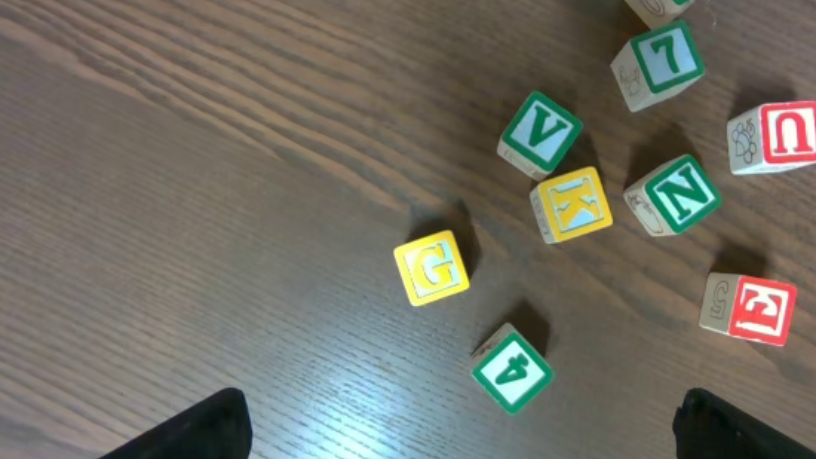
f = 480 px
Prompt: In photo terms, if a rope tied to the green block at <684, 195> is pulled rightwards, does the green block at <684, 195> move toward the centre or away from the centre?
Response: away from the centre

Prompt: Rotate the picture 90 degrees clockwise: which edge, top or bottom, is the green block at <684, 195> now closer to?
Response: bottom

